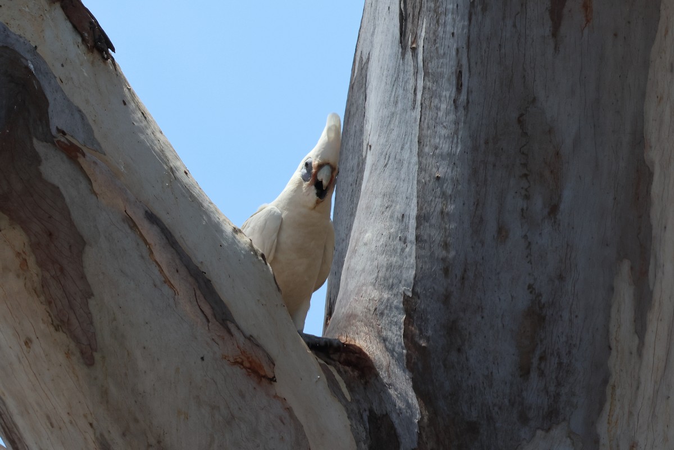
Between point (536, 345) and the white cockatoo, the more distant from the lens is the white cockatoo.
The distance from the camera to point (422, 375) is 1043mm.
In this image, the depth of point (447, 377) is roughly 1034mm.
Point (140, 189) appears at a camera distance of 966mm.
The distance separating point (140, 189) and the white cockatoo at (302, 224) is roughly 471mm.
